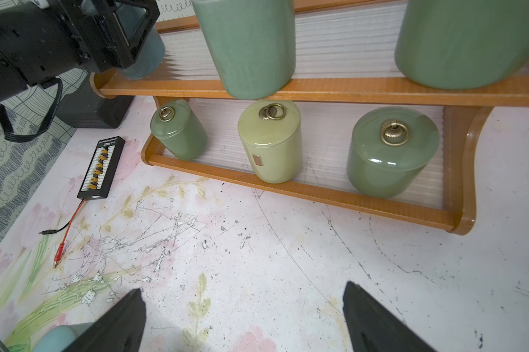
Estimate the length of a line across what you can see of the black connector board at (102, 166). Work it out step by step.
Actual size: about 14.6 cm
Edges: (90, 200), (113, 137)
Size in the image = sqrt((113 - 90)^2 + (200 - 137)^2) = 67 px
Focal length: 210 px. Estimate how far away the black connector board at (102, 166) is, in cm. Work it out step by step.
Distance from the camera = focal length * actual size / size in the image = 210 * 14.6 / 67 = 45.8 cm
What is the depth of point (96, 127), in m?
0.552
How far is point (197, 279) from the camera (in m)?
0.312
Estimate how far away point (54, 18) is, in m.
0.195
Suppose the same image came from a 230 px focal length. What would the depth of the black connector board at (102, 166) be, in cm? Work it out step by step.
Distance from the camera = focal length * actual size / size in the image = 230 * 14.6 / 67 = 50.1 cm
